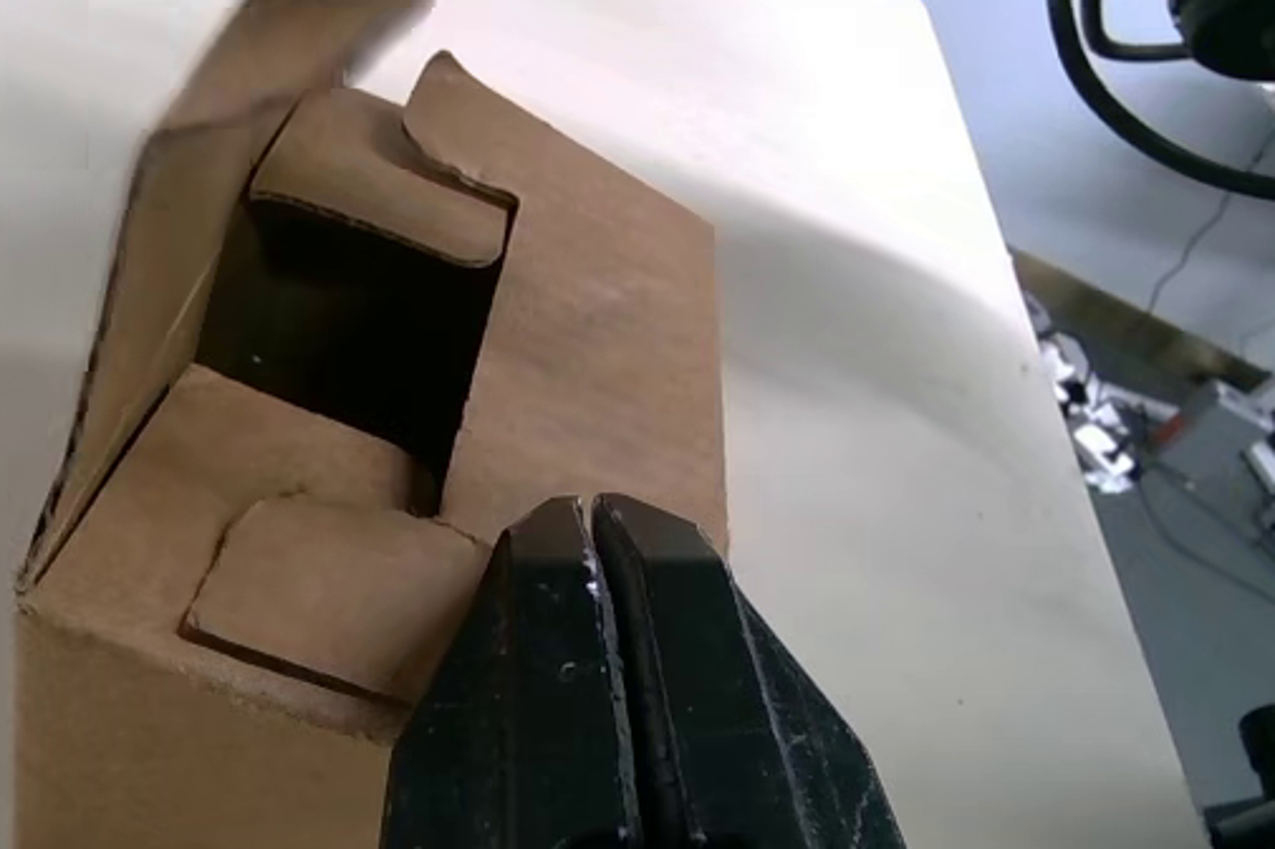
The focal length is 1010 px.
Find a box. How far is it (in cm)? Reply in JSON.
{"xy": [309, 514], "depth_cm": 9.1}
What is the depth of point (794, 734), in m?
0.063
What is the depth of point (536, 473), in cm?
10.7
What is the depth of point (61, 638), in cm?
8.0
